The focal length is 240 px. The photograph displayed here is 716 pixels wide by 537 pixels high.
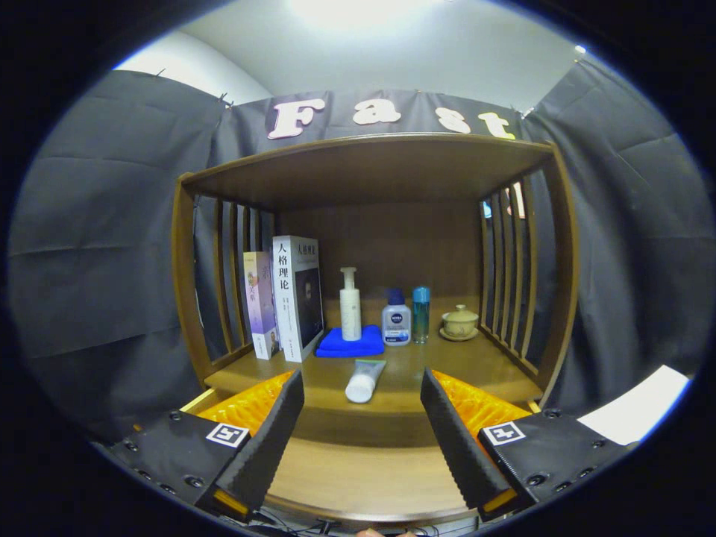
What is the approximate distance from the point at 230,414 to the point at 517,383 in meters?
0.369

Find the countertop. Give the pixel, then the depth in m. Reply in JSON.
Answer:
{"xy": [472, 365], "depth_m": 0.356}

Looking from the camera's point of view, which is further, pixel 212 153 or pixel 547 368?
pixel 212 153

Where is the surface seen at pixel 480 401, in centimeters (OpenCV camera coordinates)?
(6.0, 7.5, 9.2)

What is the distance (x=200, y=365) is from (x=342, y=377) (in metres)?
0.244

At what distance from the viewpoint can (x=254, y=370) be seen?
376mm

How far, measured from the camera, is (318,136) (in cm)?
94.1

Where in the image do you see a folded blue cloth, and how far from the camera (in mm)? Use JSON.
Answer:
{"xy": [350, 349], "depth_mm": 448}

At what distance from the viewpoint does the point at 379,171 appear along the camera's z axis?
0.366m

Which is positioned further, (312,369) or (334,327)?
(334,327)

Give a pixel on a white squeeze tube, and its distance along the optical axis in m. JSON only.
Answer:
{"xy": [364, 380], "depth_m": 0.299}

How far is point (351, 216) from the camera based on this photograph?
60.2cm

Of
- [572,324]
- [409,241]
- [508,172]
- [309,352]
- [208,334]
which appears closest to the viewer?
[572,324]

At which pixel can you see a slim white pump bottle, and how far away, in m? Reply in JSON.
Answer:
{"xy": [350, 304], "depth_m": 0.513}

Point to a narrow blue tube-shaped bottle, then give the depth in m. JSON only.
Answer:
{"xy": [421, 314], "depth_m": 0.485}

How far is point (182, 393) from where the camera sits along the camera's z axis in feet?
2.053

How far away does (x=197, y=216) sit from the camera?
85.4cm

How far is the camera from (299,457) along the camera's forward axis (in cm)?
26.1

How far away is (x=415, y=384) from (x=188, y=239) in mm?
442

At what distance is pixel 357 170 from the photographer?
36.0 cm

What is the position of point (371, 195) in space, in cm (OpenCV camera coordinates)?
(2.9, -18.3, 51.3)

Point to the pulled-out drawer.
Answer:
[360,477]

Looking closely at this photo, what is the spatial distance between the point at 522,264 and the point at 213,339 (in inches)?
41.10
